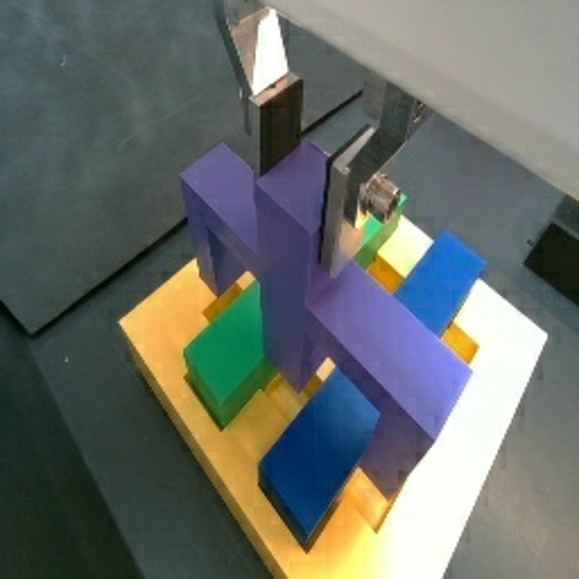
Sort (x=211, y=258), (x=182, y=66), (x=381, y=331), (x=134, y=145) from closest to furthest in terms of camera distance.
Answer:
(x=381, y=331), (x=211, y=258), (x=134, y=145), (x=182, y=66)

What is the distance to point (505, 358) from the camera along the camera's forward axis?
257 millimetres

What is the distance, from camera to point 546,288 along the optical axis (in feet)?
1.20

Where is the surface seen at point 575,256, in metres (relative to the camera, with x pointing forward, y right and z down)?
(0.340, 0.284, -0.026)

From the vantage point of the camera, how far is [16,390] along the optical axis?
9.15 inches

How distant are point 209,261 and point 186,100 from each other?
0.20 metres

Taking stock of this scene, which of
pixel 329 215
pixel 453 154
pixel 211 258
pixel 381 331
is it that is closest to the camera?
pixel 329 215

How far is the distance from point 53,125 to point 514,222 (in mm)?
482

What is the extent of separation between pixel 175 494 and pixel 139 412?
0.06 meters

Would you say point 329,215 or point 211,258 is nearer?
point 329,215

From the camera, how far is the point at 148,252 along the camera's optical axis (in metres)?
0.35

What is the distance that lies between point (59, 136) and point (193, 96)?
12.9 cm

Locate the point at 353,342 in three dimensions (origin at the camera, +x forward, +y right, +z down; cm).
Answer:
(14.7, 3.0, 1.6)

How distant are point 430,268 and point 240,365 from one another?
0.484ft

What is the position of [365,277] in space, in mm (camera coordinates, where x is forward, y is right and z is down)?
(162, 38, -5)

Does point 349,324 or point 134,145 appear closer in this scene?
point 349,324

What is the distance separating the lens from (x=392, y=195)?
11.0 centimetres

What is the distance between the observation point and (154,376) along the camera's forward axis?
0.23m

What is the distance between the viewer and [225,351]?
8.49 inches

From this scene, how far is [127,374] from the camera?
0.956ft

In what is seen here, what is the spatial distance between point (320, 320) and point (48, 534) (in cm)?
15.5

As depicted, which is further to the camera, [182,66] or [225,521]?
[182,66]

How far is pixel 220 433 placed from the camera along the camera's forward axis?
0.722 ft
